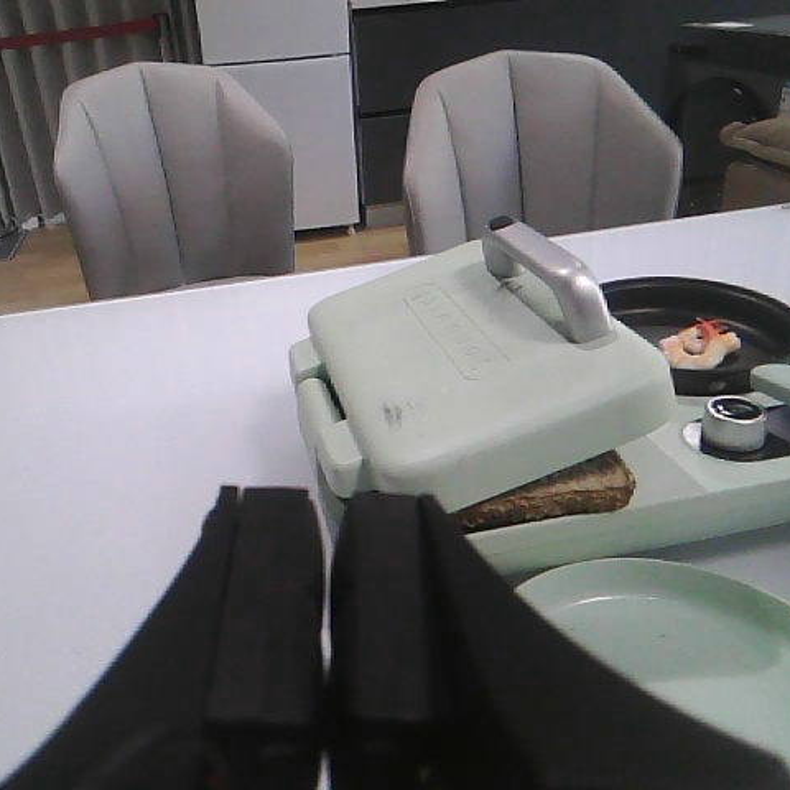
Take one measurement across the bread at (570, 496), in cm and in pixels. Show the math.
Physical size ~ 8.2 cm
Edge pixels: (485, 529), (631, 473)
Size in pixels = sqrt((631 - 485)**2 + (529 - 473)**2) = 156 px
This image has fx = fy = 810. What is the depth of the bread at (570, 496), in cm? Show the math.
Distance from the camera = focal length * physical size / size in pixels = 810 * 8.2 / 156 = 42.6 cm
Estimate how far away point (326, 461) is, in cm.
45.0
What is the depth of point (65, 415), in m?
0.69
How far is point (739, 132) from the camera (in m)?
1.85
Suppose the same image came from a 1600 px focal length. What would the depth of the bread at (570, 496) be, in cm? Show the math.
Distance from the camera = focal length * physical size / size in pixels = 1600 * 8.2 / 156 = 84.1 cm
